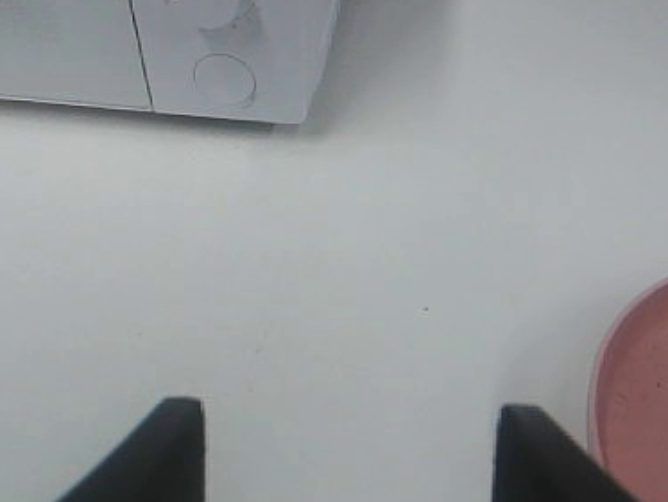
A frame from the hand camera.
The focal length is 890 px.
Query: am i right that point (513,101) is further from camera than point (61,262)
Yes or no?
Result: Yes.
Query: Kindly provide the distance between point (61,262) and point (650,366). Answer in inches.
Result: It's about 11.8 inches.
Query: What's the straight distance from point (269,352) over to point (411,58)? Answer in inches.
Result: Just about 9.7 inches.
